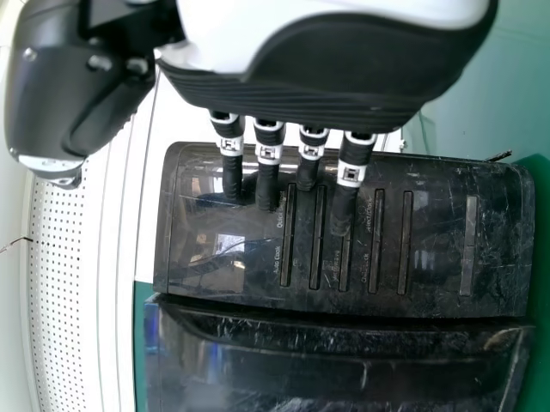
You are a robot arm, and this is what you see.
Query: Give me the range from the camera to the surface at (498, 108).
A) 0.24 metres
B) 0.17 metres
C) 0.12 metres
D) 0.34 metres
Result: A) 0.24 metres
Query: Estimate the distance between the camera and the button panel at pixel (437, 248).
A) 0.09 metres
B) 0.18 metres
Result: B) 0.18 metres
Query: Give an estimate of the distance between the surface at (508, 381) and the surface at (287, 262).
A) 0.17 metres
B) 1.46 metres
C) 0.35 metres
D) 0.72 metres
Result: A) 0.17 metres
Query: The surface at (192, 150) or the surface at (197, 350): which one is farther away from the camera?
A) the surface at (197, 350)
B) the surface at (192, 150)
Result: B) the surface at (192, 150)
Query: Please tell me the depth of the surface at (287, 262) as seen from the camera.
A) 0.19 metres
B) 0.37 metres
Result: A) 0.19 metres
